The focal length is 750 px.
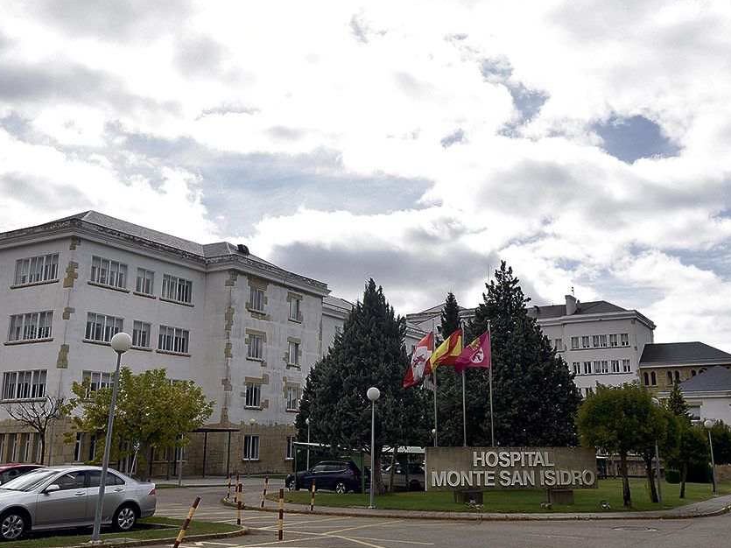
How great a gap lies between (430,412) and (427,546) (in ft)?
68.3

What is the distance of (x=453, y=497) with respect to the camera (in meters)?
31.2

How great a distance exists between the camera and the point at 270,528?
21.0 metres

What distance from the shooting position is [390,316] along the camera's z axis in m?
36.0

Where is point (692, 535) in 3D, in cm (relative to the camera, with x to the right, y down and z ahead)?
(898, 719, 2001)

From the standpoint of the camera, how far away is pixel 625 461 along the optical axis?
28554 mm

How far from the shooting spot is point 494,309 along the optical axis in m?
41.8

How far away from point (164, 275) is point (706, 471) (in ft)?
144

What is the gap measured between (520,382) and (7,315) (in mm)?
31728

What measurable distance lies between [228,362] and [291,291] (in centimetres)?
946

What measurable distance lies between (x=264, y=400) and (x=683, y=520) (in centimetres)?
3634

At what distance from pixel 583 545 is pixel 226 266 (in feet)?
135

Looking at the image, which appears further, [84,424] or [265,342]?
[265,342]

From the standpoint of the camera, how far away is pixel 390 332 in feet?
118

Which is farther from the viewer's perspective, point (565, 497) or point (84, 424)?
point (84, 424)

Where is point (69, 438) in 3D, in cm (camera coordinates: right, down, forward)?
(-1343, 748, 3470)

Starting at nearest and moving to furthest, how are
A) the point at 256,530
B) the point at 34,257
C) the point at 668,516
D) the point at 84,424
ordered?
the point at 256,530
the point at 668,516
the point at 84,424
the point at 34,257

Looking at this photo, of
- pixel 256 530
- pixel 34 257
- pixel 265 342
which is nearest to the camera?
pixel 256 530

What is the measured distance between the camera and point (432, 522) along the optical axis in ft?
78.1

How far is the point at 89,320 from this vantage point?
46503 mm

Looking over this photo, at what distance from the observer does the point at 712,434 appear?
51881 mm

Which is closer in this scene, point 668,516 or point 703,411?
point 668,516

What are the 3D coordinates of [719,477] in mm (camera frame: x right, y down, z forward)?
(34483, 19865, 70870)
